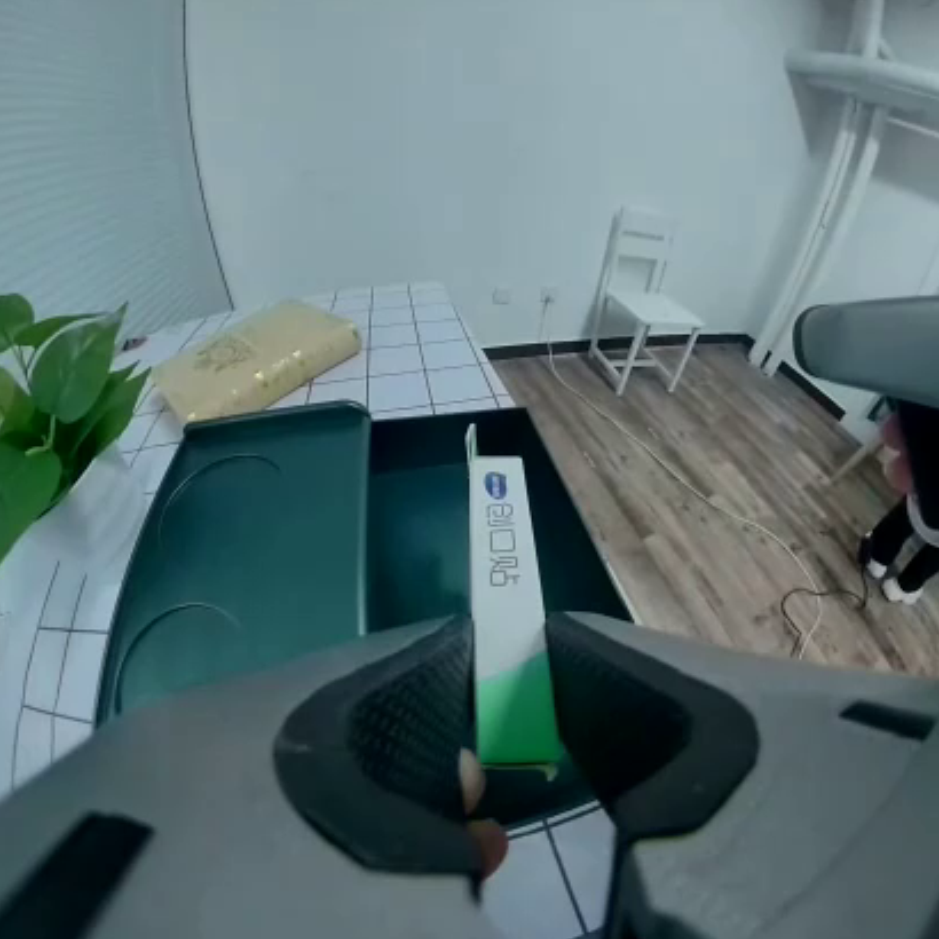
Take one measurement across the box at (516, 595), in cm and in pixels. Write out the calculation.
Physical size: about 2.2 cm
Endpoints: (470, 597), (541, 594)
Size in the image = sqrt((541 - 470)^2 + (597 - 594)^2) = 71 px
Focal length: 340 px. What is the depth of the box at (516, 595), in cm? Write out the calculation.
Depth = focal length * physical size / size in the image = 340 * 2.2 / 71 = 10.5 cm
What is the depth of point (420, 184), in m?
1.158
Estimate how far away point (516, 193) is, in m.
1.354
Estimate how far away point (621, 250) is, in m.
1.702
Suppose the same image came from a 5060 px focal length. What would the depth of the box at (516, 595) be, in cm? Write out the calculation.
Depth = focal length * physical size / size in the image = 5060 * 2.2 / 71 = 156.8 cm
